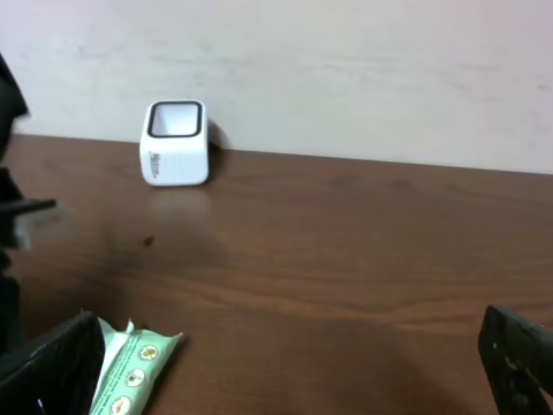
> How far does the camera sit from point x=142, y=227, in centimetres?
It's 42.6cm away.
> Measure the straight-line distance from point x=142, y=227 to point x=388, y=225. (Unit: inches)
Estimated: 11.1in.
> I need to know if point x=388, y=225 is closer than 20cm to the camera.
nope
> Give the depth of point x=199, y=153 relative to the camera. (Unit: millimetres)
It's roughly 486mm from the lens.
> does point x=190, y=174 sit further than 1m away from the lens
nope
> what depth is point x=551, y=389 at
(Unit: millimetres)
Close to 70mm.
